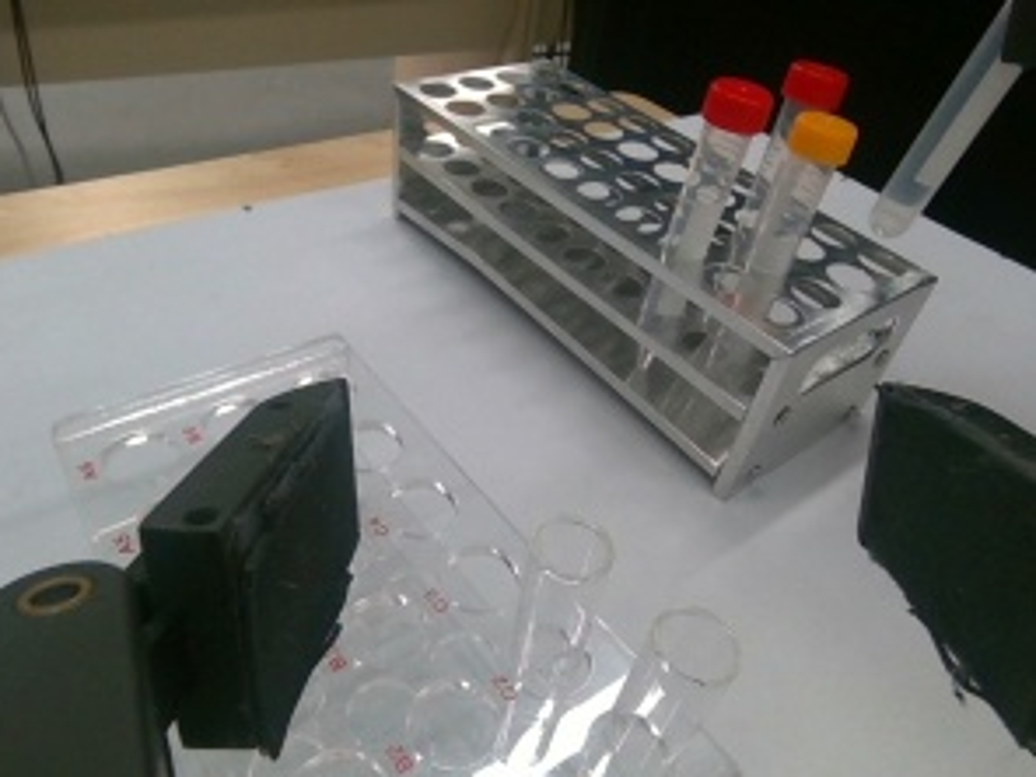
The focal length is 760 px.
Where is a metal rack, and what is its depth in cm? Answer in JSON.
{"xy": [540, 166], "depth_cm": 32.3}
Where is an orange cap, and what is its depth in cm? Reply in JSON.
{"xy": [824, 134], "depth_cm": 24.8}
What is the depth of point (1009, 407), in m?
0.37
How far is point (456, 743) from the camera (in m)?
0.14
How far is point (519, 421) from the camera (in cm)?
31.1
